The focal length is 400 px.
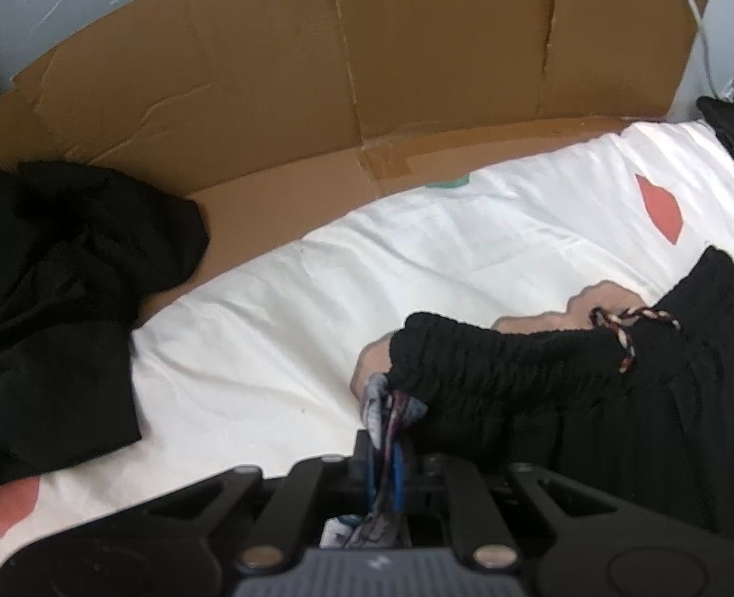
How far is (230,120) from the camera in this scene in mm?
348

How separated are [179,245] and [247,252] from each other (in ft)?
0.210

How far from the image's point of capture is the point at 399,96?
362mm

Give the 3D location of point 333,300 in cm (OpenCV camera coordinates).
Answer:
(-2.3, 0.1, 26.7)

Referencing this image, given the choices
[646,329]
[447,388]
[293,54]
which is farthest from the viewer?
[293,54]

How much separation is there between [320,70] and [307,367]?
273mm

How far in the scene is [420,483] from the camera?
9.2cm

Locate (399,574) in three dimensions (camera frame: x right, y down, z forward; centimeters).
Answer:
(0.5, 4.2, 5.0)

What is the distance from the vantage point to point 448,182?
0.332 m

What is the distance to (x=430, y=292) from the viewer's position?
10.34 inches

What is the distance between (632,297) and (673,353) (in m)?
0.079

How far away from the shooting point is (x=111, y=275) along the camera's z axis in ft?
0.910

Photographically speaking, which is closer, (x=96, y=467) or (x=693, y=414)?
(x=693, y=414)

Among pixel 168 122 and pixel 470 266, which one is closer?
pixel 470 266

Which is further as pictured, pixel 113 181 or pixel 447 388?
pixel 113 181

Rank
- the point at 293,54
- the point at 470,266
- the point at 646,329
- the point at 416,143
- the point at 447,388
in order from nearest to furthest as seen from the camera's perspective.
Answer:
the point at 447,388 → the point at 646,329 → the point at 470,266 → the point at 293,54 → the point at 416,143

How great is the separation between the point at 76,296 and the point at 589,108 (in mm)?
564

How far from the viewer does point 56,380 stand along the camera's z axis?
199mm

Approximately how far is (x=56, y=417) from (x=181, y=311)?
12.0cm

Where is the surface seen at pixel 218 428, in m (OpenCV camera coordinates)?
(-0.089, 0.075, 0.215)

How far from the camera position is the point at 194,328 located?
0.256 meters

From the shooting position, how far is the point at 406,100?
36.6 cm

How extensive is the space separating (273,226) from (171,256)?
95mm
